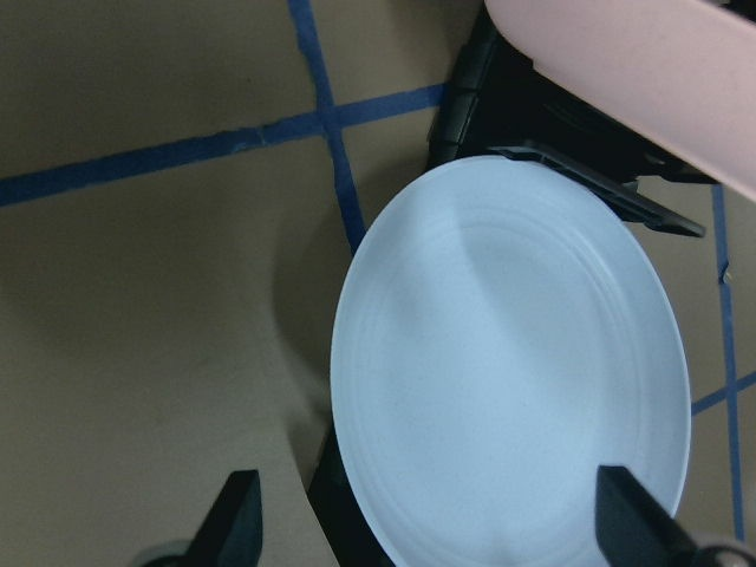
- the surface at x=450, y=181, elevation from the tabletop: 0.035 meters
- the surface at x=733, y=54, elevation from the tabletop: 0.144 meters
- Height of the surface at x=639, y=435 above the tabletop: 0.055 meters
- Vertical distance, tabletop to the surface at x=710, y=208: 0.000 meters
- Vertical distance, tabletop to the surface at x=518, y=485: 0.036 meters
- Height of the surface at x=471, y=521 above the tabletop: 0.038 meters
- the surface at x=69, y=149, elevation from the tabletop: 0.000 meters
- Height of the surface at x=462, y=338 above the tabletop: 0.023 meters
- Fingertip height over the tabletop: 0.107 meters
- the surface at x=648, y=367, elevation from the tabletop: 0.050 meters
